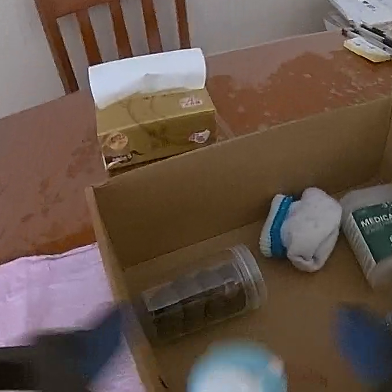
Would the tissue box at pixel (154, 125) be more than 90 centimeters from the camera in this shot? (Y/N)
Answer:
N
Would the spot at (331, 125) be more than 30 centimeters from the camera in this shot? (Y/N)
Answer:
Y
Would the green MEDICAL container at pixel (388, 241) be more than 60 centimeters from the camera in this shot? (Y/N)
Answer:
N
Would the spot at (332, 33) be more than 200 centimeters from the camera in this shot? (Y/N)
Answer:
N
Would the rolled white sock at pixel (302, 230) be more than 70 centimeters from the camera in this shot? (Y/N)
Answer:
N
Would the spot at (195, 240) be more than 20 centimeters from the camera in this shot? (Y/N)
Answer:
Y
